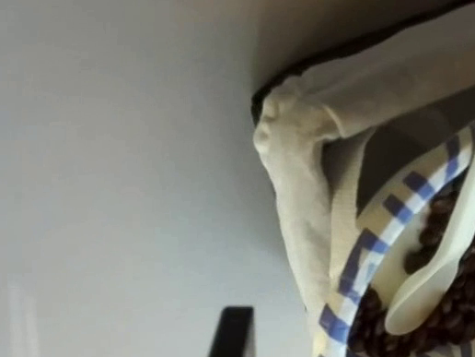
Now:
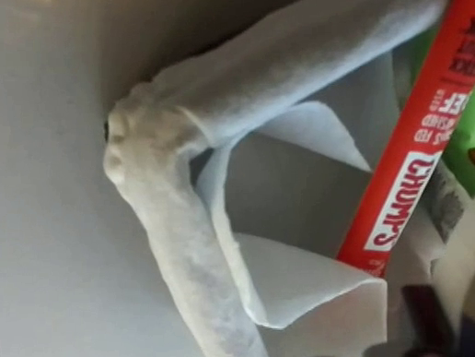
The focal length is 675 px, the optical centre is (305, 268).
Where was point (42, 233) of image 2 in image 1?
[189, 178]
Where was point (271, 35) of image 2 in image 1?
[404, 51]
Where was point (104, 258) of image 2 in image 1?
[232, 206]
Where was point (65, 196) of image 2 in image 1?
[212, 151]
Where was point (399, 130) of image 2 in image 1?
out of view
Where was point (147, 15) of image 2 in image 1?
[303, 11]
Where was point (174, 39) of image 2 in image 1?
[321, 33]
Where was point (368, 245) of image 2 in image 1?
hidden
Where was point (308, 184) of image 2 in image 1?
hidden
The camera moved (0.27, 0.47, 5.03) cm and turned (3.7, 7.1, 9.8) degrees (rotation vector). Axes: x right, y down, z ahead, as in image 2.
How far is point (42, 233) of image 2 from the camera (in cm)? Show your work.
Match in image 1: (189, 178)
Lens distortion: small
Without the rotation = (189, 178) rotated by (-3.7, -7.1, -9.8) degrees = (91, 249)
Shift in x = 91 − 42 = 49 px
Pixels from centre = 91 − 305 = -214 px
Depth = (focal length × move right − pixels from centre × move ahead) / shift = (675 × 0.27 − (-214) × 5.03) / 49 = (182.25 − (-1076.42)) / 49 = 1258.67 / 49 = 25.7 cm
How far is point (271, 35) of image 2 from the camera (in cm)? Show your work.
Match in image 1: (404, 51)
Lens distortion: small
Without the rotation = (404, 51) rotated by (-3.7, -7.1, -9.8) degrees = (285, 93)
Shift in y = 93 − 35 = 58 px
Pixels from centre = 93 − 268 = -175 px
Depth = (focal length × move down − pixels from centre × move ahead) / shift = (675 × 0.47 − (-175) × 5.03) / 58 = (317.25 − (-880.25)) / 58 = 1197.5 / 58 = 20.6 cm
